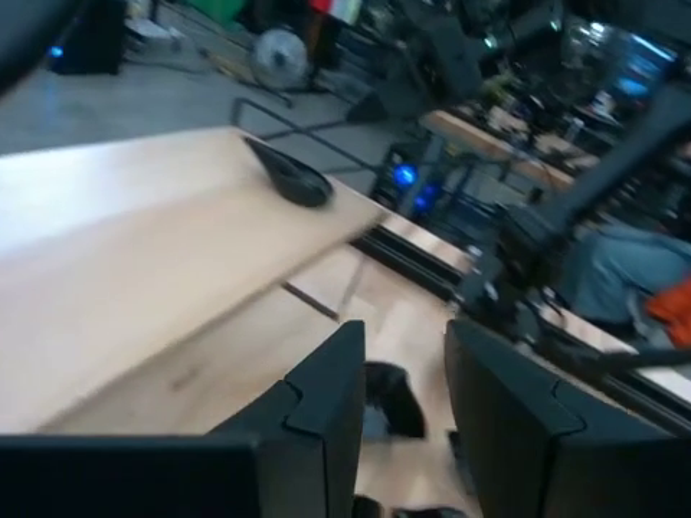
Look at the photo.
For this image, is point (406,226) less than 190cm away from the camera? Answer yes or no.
Yes.
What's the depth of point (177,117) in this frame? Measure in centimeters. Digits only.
330.7
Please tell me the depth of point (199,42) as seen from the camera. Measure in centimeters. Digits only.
471.9
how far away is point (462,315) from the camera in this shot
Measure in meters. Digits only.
0.656
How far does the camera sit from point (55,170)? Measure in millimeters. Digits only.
343
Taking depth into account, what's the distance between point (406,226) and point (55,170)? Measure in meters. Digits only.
0.612
